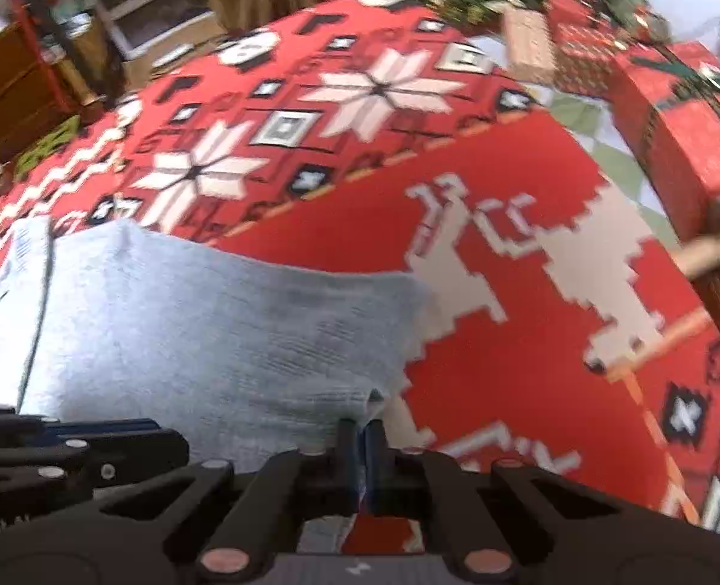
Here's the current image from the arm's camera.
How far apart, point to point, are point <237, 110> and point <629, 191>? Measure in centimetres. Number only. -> 83.4
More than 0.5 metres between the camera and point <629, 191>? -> Yes.
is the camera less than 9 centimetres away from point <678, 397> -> No.
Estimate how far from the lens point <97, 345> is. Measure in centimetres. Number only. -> 23.1
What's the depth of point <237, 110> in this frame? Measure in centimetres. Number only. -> 31.1
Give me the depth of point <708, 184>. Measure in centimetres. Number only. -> 56.4
